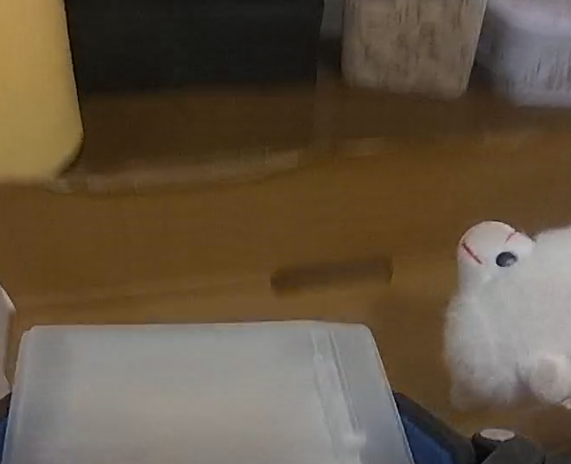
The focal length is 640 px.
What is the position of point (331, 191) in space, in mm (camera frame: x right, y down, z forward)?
(19, -17, 273)

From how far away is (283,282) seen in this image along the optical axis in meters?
0.293

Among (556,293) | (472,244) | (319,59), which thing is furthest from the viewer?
(319,59)

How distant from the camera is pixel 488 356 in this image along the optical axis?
18.2cm

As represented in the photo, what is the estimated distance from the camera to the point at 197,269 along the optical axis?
283 mm

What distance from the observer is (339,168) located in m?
0.267

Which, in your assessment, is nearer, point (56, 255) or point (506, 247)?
point (506, 247)

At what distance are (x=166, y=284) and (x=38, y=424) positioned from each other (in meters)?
0.171

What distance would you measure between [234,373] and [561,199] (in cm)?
24.3

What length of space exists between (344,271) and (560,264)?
0.131m

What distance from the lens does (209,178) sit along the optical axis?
0.835 ft

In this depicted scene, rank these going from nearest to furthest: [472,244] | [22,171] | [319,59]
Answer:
[472,244]
[22,171]
[319,59]

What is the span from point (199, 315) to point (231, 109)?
0.659 ft

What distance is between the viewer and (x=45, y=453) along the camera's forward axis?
107 millimetres

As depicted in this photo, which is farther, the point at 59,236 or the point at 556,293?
the point at 59,236

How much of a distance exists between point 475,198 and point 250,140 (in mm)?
162

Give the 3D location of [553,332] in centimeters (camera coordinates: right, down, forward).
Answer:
(7.9, 2.8, 17.5)

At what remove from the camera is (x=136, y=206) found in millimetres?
254

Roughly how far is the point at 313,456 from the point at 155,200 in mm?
161

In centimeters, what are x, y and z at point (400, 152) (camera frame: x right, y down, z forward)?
(4.9, -3.4, 27.0)

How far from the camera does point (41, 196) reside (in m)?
0.239

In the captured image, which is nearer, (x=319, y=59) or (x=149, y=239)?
(x=149, y=239)

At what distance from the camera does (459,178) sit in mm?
286
